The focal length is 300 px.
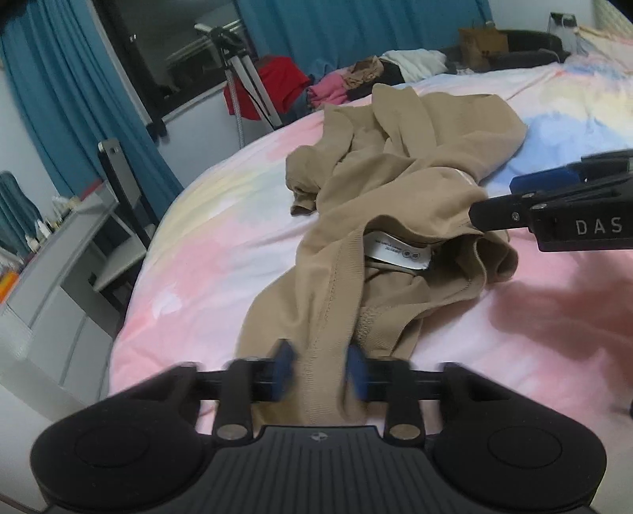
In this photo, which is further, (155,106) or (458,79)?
(155,106)

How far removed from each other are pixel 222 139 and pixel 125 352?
60.37 inches

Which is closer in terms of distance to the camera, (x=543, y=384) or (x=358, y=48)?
(x=543, y=384)

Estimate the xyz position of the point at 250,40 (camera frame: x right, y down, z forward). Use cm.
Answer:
(-36.8, -125.9, 117.1)

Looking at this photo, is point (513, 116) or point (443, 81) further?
point (443, 81)

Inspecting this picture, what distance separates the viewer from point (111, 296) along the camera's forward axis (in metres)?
1.20

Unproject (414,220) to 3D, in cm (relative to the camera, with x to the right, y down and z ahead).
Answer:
(5.8, -3.4, 17.1)

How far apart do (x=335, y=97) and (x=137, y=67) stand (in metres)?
1.27

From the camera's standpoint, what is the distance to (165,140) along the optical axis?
56.36 inches

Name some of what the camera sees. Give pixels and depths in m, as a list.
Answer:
- pastel bed (222,252): 0.349 m
- tan garment (400,189): 0.200 m
- white label (398,252): 0.163 m

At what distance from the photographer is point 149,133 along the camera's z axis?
1.35 meters

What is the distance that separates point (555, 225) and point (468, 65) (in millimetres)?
1895

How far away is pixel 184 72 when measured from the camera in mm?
1345

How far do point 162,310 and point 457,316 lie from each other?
12.44 inches

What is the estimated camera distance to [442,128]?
0.35m

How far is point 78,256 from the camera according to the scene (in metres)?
0.97

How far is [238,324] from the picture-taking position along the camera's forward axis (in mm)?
258

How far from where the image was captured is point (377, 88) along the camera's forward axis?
0.49 meters
